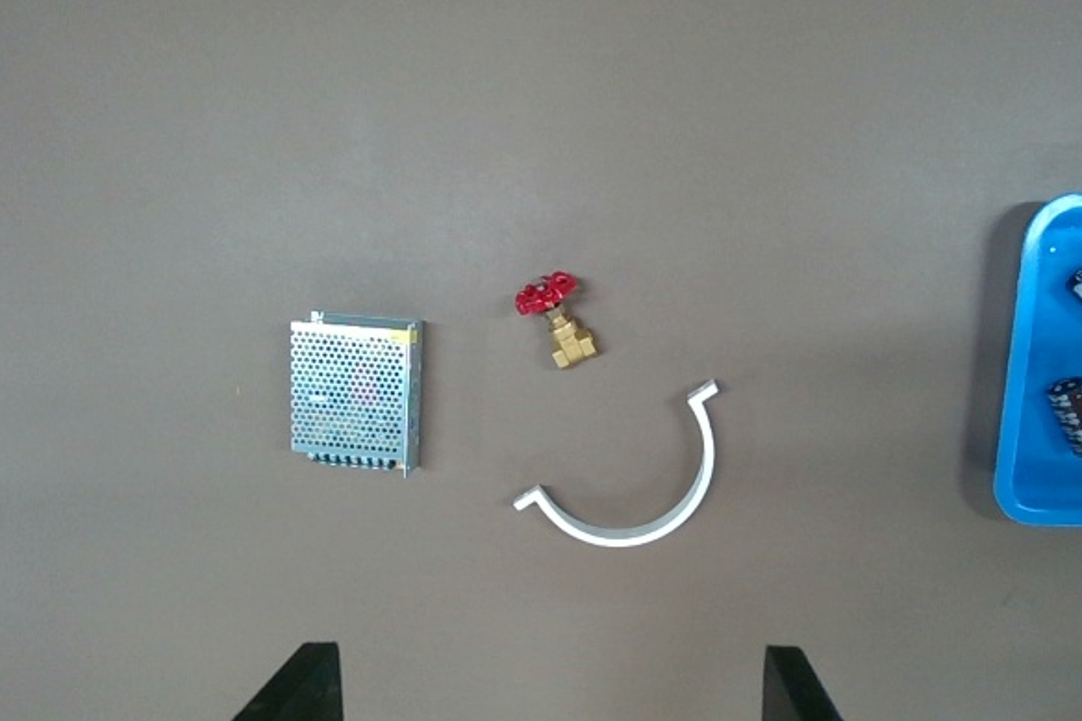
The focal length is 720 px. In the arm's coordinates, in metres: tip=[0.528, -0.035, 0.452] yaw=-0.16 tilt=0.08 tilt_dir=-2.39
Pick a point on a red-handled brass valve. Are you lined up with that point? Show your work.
Red-handled brass valve: at (573, 345)
Spot straight below the gripper: (610, 405)
Error right in the picture ≈ -0.029 m
Error up in the picture ≈ 0.053 m
Picture right, in the arm's axes = (cos(yaw), sin(yaw)) = (cos(-0.16), sin(-0.16)) = (0.987, -0.159)
Picture up, in the arm's axes = (-sin(yaw), cos(yaw)) = (0.159, 0.987)
Move = error right × picture right + error up × picture up = -0.029 × (0.987, -0.159) + 0.053 × (0.159, 0.987) = (-0.020, 0.057) m
New position = tip + move = (0.528, -0.035) + (-0.020, 0.057) = (0.508, 0.022) m
Distance to move = √((-0.020)² + 0.057²) = 0.060 m
Lined up (within 0.02 m)? 0.060 ≥ 0.02, so no
